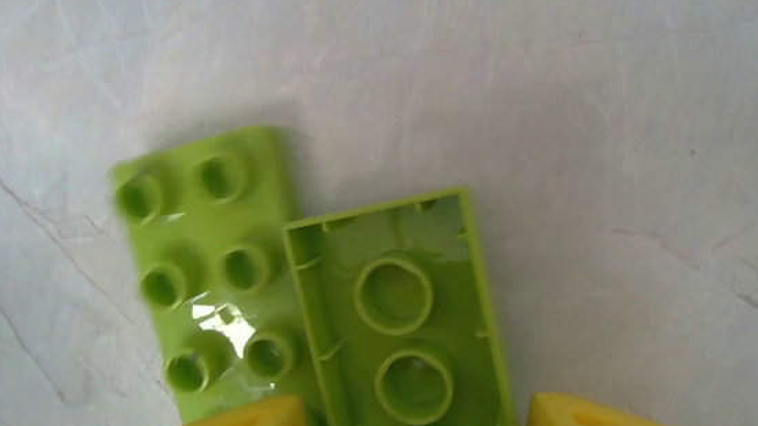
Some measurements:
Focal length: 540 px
- Were the flat lime plate located at (201, 258) exchanged with an item placed at the very middle of the picture, in which direction, right or left, would the item be carried? Answer in JSON.
- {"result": "left"}
- Of the two upright gridlines in a rule-of-thirds overlay, which one, right or left, is more distant from the flat lime plate located at (201, 258)? Answer in JSON.
- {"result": "right"}
